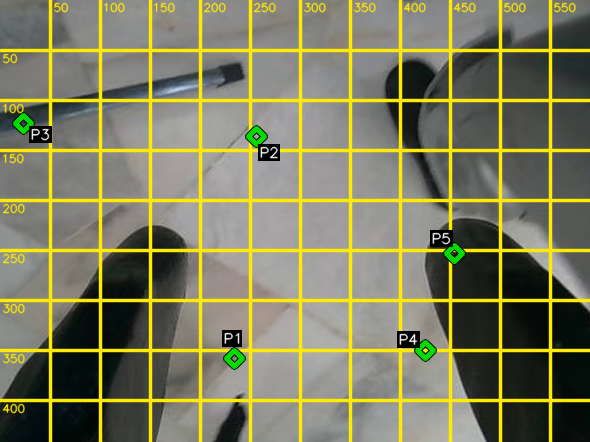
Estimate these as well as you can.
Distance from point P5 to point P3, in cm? 44.5
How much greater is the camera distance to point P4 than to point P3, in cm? 23.7
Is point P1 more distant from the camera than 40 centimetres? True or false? true
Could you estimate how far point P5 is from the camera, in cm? 9.2
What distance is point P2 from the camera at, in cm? 60.6
